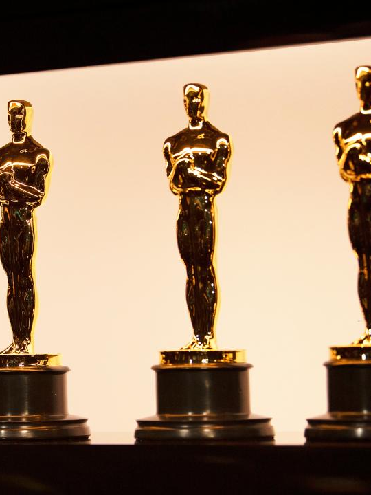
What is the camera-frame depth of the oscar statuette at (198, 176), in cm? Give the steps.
Opposite edges: (204, 84), (202, 442)
Physical size parallel to the image plane ≈ 33.9 cm
Apparent size = √((204 - 202)² + (442 - 84)²) = 358 px
Focal length ≈ 2170 px
Distance = focal length · physical size / apparent size = 2170 · 33.9 / 358 = 205.5 cm
